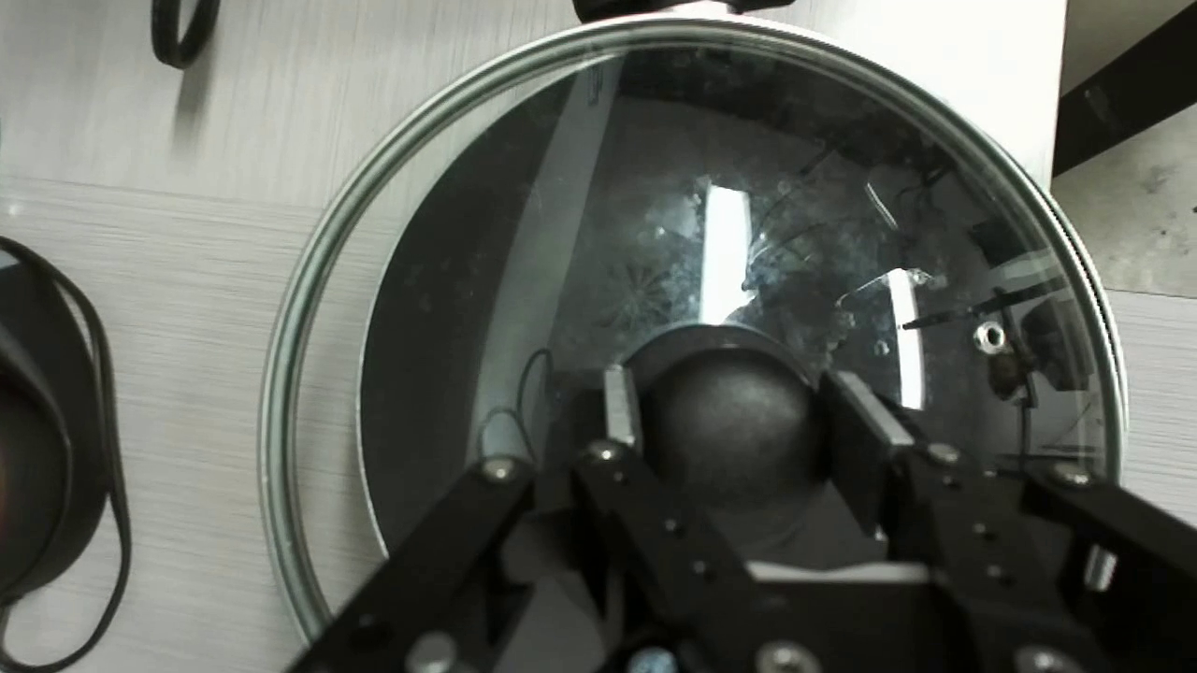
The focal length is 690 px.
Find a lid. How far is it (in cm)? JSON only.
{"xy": [675, 174], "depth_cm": 21.6}
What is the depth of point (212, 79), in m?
0.371
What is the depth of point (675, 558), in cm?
9.1
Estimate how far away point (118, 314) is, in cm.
36.7
